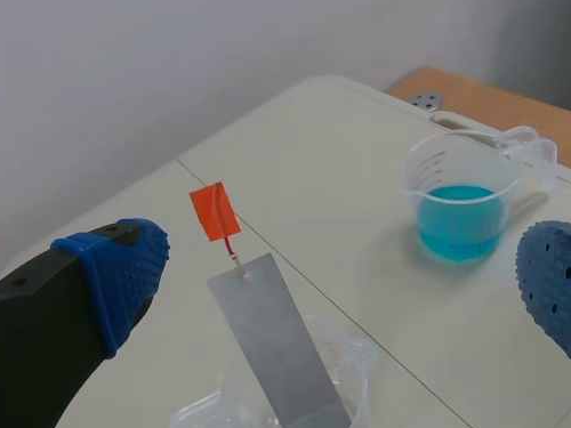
the spot at column 192, row 311 range from camera (cm) = 43.3
far object the spot at column 206, row 345 vs the plate at column 276, row 357 = spot at column 206, row 345
nearer of the spot at column 428, row 223 and the spot at column 276, row 282 = spot at column 276, row 282
